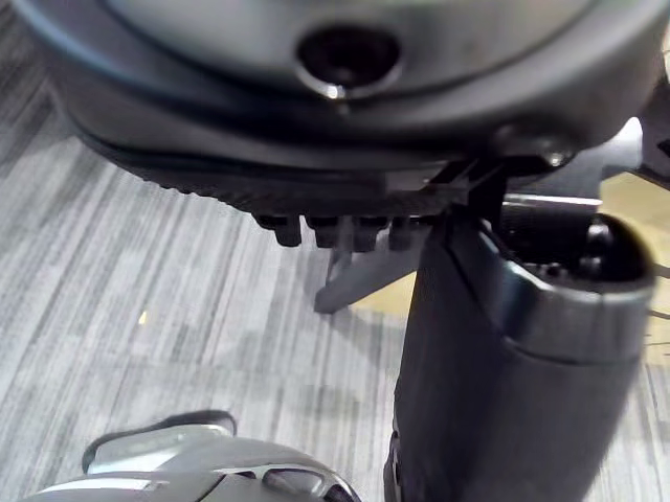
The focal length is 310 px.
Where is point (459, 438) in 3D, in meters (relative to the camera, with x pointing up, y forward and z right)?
(-0.033, 0.060, 0.021)

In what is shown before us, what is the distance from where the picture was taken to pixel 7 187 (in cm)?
55.4

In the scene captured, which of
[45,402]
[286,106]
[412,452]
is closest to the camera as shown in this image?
[286,106]

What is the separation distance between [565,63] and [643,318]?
0.127 feet

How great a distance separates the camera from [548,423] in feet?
0.171

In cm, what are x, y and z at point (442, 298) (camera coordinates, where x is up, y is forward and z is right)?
(-0.6, 6.4, 1.9)

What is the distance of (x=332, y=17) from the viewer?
0.125ft

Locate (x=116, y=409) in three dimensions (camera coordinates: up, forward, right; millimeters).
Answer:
(-237, 522, -389)

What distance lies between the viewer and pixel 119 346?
546 mm

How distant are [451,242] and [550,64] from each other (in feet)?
0.104

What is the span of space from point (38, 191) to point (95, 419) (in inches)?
16.72

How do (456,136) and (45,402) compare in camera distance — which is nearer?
(456,136)

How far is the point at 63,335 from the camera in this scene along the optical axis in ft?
1.728

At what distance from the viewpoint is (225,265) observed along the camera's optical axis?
2.057 feet

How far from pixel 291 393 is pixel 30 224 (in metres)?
0.566

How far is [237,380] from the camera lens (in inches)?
23.06

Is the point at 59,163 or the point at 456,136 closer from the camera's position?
the point at 456,136

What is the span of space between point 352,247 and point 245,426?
57.2 cm

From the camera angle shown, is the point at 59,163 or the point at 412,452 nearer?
the point at 412,452

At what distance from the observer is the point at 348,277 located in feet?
1.827

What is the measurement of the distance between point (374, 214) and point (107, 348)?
0.642m

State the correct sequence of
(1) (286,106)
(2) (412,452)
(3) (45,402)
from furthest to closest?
(3) (45,402) → (2) (412,452) → (1) (286,106)

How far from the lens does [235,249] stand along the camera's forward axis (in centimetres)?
63.9
